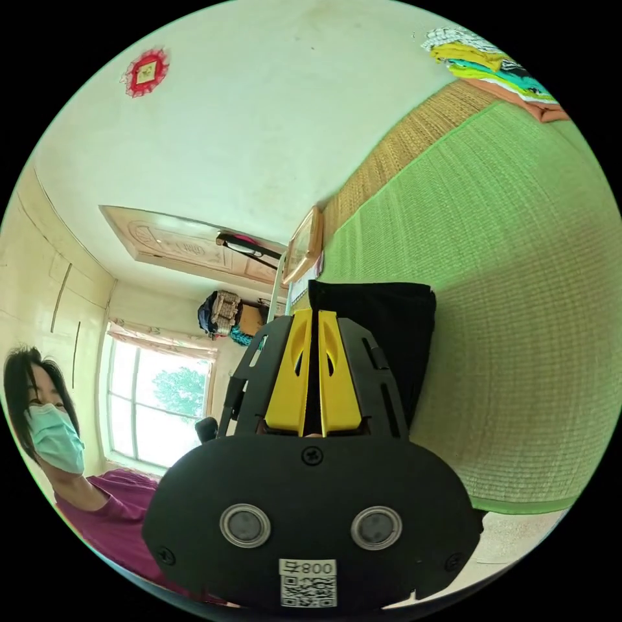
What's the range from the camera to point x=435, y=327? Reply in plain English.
About 290 mm.

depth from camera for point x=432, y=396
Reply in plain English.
It's roughly 269 mm from the lens.

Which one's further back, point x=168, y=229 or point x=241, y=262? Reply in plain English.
It would be point x=241, y=262.

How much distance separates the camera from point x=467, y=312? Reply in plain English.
About 236 mm.

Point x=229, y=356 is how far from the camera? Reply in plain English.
I'd estimate 2867 mm.

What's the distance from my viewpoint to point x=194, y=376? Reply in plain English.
Roughly 2654 mm from the viewpoint.

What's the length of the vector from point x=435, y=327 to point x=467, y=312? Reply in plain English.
I'd say 68 mm.

